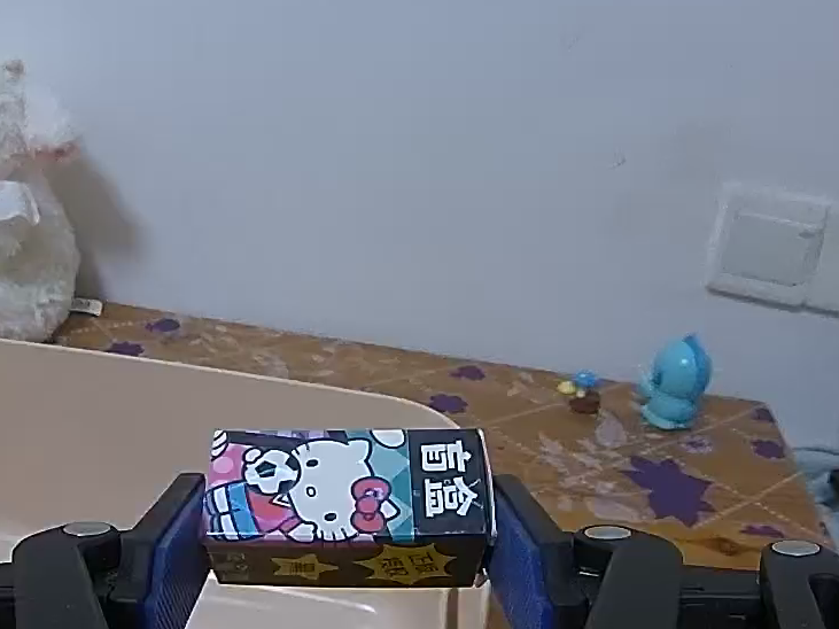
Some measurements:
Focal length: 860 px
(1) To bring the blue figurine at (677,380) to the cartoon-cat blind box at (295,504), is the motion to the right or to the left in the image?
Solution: Left.
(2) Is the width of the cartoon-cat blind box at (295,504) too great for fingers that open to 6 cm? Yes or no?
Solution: No.
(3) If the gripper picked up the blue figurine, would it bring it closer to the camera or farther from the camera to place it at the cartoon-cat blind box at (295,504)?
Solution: Closer.
